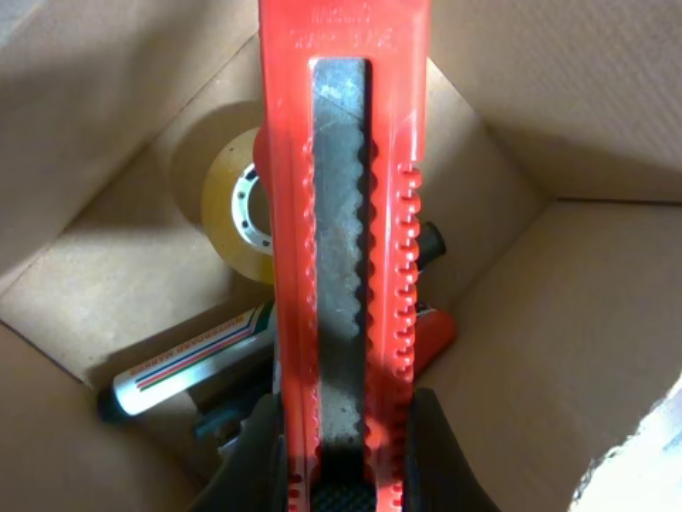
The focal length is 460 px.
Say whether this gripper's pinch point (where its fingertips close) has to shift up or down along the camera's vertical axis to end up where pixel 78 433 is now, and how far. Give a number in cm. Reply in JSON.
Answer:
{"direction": "down", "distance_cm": 2.4}

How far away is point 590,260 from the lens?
146 mm

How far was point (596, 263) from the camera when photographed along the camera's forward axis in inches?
5.64

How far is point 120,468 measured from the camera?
14.9 centimetres

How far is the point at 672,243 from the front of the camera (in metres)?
0.125

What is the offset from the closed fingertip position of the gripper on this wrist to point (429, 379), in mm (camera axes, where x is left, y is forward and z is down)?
(-34, 71, 10)

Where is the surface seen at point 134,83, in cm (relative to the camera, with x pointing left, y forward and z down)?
(5.4, 11.8, -4.5)

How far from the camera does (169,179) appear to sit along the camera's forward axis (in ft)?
0.537

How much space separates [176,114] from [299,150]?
0.113 metres

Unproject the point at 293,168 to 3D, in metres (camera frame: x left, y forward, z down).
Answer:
(0.007, 0.067, -0.013)

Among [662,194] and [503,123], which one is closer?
[662,194]

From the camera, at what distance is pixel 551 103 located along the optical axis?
5.63 inches

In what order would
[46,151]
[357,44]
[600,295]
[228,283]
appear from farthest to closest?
[228,283]
[600,295]
[46,151]
[357,44]

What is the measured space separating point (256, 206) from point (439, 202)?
0.075 meters

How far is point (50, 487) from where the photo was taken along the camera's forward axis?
12.3cm

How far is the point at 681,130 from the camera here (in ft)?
0.370

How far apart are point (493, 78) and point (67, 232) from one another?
6.17 inches

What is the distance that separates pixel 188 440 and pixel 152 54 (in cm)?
13.8

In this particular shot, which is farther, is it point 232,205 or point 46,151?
point 232,205

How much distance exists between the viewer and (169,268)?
16.8cm

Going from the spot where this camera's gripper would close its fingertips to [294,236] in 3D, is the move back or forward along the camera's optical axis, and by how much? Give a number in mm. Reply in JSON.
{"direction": "back", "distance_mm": 25}

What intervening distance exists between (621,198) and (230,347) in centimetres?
14.2

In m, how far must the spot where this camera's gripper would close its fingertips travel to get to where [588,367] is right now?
0.069

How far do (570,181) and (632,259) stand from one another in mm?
46

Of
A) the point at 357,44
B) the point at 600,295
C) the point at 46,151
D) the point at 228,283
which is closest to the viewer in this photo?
the point at 357,44

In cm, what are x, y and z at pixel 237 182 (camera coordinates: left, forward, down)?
(3.3, 14.8, -2.4)

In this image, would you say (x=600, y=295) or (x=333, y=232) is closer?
(x=333, y=232)
